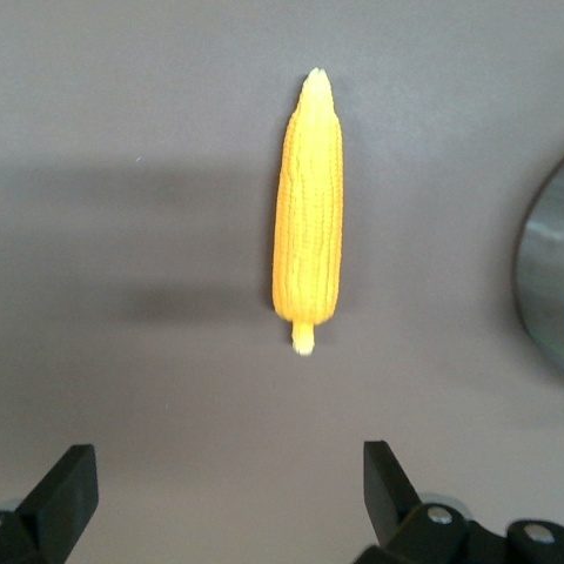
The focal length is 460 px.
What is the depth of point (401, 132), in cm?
33.2
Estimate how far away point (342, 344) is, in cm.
38.1
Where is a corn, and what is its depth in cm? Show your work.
Position in the image: (309, 199)
Opposite edges: (301, 354), (318, 70)
Span in pixels = √((318 - 301)² + (354 - 70)²) = 285 px
True span ≈ 20.6 cm
Distance from the camera = focal length × true span / span in pixels = 460 × 20.6 / 285 = 33.2 cm
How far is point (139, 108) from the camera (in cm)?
32.9
